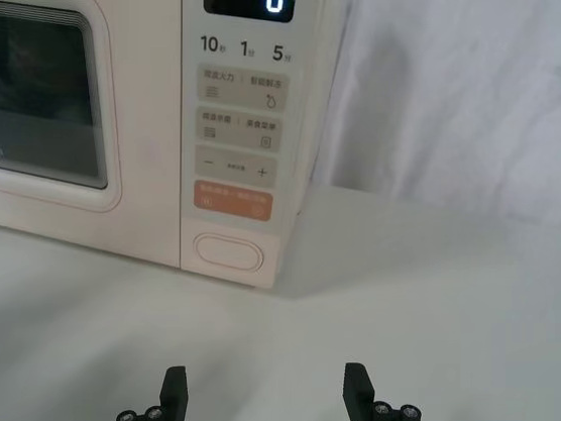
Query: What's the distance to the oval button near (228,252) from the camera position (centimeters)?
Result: I'd say 32.1 centimeters.
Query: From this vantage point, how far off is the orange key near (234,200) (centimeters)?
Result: Approximately 29.4 centimeters.
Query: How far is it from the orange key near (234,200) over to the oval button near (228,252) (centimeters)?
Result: approx 4.8 centimeters
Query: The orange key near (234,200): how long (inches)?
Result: Estimated 2.3 inches.
